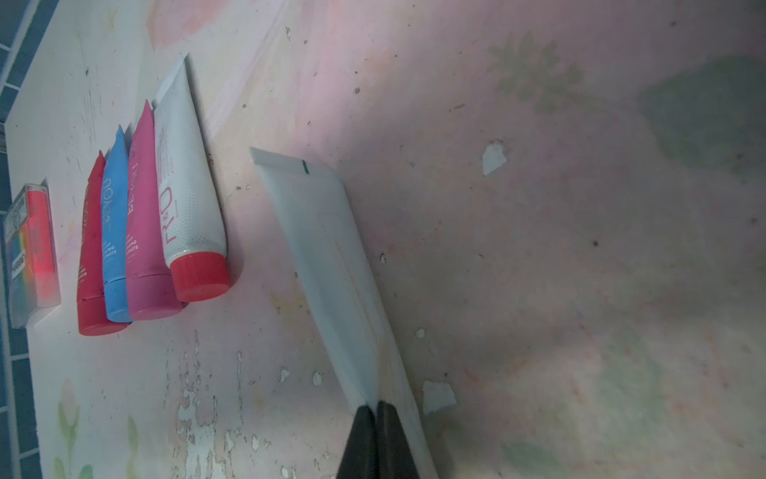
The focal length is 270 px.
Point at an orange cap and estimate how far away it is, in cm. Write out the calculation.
Pixel: (198, 270)
Endpoints: (195, 252), (203, 300)
Apparent span = sqrt((203 - 195)**2 + (300 - 252)**2) = 49 px
Physical span ~ 2.7 cm
Distance = focal length * physical span / apparent span = 270 * 2.7 / 49 = 14.9 cm
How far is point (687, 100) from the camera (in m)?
0.082
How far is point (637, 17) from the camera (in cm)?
8.7
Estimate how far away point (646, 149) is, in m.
0.085
